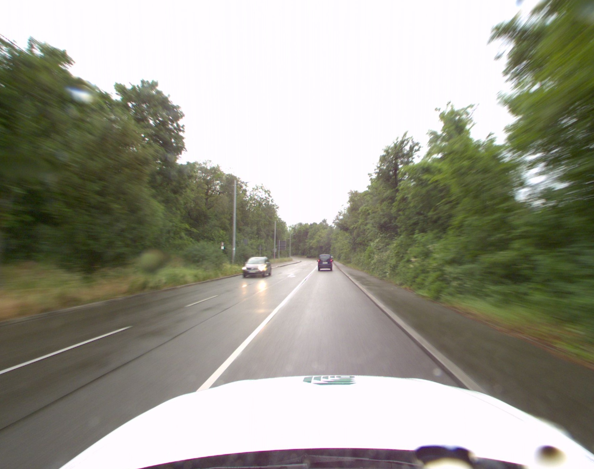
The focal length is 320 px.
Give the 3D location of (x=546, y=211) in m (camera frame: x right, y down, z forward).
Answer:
(5.57, -0.50, 6.64)

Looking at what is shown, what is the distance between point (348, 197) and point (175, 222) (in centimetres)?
2335

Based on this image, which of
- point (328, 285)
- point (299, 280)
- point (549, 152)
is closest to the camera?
point (549, 152)

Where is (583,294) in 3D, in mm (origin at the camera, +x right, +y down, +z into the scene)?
(4533, 930, 4586)

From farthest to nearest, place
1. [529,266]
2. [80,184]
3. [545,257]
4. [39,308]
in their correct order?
1. [80,184]
2. [39,308]
3. [529,266]
4. [545,257]

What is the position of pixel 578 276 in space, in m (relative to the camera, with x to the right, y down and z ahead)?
(5.45, 0.80, 5.64)

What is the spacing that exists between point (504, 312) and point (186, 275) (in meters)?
15.8

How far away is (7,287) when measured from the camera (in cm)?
967

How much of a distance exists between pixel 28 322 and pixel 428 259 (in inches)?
504

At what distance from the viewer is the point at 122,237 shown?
1303 centimetres

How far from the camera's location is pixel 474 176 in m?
8.94

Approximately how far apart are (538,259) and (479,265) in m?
1.32

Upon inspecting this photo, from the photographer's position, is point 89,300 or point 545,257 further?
point 89,300

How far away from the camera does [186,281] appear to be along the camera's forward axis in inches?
704

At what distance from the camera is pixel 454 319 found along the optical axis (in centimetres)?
661

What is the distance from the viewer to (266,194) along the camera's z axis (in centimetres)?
7188

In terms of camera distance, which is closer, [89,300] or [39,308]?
[39,308]

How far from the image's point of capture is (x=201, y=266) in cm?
2207

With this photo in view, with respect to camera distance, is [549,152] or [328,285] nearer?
[549,152]

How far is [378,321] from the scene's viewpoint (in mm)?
7031

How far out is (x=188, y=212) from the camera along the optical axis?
5150 centimetres

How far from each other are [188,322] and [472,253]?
8065 millimetres

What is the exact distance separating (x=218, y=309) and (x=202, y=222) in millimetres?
40802
